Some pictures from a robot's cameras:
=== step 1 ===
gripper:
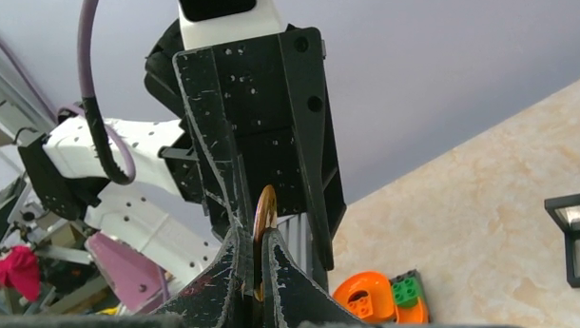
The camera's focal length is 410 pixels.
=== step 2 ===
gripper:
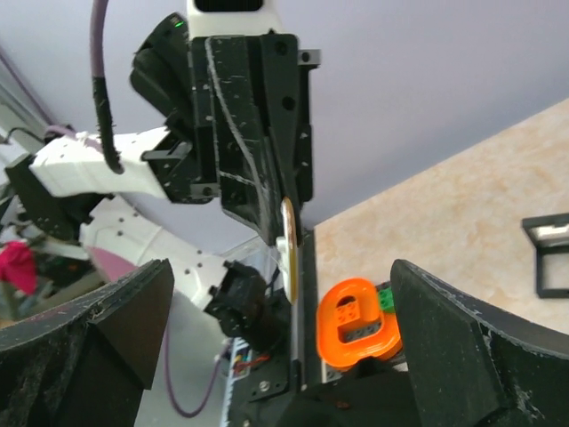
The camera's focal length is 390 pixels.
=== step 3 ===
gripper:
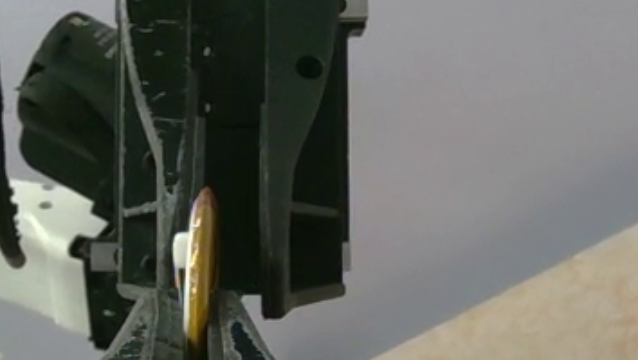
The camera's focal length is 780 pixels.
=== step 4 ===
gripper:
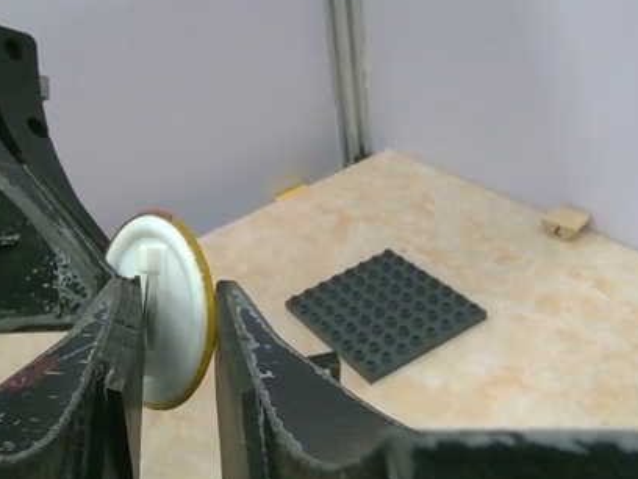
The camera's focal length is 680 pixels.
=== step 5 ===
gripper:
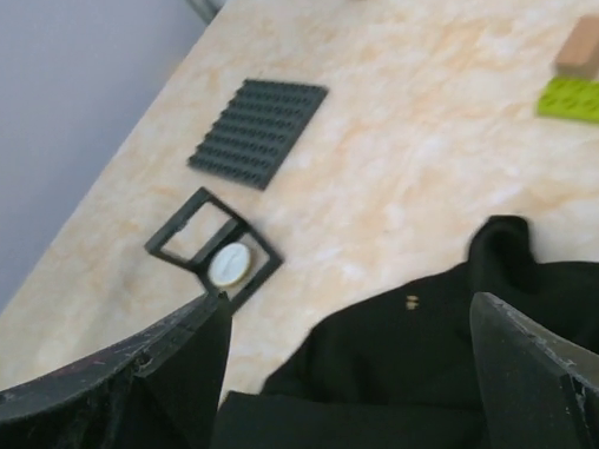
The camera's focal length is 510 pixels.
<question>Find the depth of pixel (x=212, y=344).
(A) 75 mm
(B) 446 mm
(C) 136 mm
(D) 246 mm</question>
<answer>C</answer>
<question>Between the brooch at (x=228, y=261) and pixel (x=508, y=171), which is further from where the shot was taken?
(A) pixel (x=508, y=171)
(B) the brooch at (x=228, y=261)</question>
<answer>B</answer>
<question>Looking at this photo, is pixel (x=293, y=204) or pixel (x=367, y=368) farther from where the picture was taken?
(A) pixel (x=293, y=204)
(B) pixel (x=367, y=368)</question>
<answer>A</answer>
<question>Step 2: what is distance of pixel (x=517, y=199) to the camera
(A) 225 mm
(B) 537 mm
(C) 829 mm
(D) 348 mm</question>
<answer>B</answer>
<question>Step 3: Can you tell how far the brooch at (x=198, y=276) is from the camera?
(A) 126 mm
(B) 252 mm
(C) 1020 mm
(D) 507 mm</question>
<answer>A</answer>
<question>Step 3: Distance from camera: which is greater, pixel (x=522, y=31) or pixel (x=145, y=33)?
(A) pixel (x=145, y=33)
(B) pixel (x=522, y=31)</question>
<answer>B</answer>
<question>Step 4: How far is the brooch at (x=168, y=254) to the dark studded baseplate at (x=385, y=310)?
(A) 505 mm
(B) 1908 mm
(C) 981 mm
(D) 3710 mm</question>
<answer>A</answer>
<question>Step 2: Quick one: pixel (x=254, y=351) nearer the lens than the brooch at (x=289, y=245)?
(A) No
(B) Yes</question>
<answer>A</answer>
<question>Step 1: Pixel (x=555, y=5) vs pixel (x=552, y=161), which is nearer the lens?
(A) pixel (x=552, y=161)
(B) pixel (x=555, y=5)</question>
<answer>A</answer>
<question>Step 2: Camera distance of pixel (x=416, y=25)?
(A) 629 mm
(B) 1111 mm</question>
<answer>A</answer>
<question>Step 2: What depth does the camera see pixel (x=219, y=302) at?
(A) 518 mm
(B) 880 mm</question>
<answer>A</answer>
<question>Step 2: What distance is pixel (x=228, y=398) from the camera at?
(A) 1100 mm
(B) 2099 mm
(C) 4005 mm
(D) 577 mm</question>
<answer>D</answer>
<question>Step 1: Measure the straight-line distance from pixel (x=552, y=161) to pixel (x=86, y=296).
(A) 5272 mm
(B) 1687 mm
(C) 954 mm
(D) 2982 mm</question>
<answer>D</answer>
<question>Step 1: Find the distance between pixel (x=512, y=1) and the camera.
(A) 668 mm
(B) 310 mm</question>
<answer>A</answer>
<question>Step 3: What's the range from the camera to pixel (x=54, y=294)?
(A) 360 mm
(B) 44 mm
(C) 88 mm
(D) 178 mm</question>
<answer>A</answer>
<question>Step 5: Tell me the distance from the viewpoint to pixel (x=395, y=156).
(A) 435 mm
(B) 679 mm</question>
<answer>A</answer>
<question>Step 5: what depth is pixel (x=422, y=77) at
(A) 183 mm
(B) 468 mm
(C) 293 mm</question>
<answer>B</answer>
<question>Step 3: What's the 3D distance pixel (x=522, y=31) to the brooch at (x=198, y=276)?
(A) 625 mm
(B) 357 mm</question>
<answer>A</answer>
